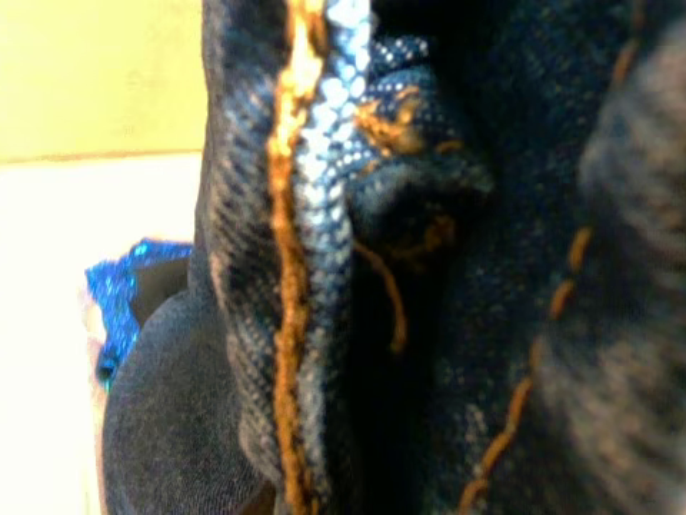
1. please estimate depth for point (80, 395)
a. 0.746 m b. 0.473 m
b
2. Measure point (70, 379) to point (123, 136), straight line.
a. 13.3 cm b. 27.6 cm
b
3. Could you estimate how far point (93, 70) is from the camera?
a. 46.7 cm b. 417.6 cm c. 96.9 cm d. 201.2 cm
a
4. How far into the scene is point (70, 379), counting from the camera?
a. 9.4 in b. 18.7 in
b
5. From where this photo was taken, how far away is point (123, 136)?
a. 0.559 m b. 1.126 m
a
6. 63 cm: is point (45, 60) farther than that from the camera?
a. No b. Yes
a
